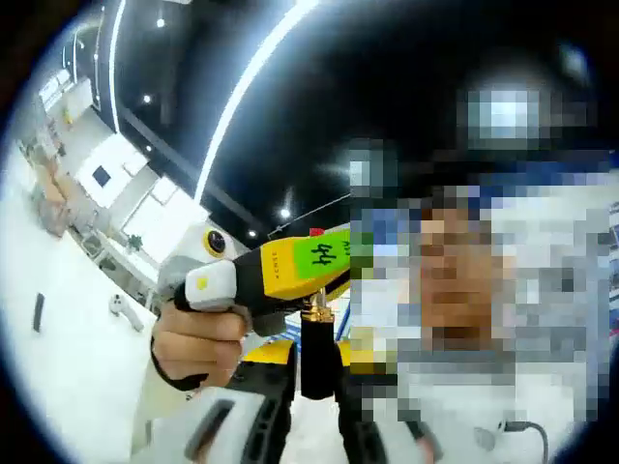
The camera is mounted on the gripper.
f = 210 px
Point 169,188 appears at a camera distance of 386.1 cm.
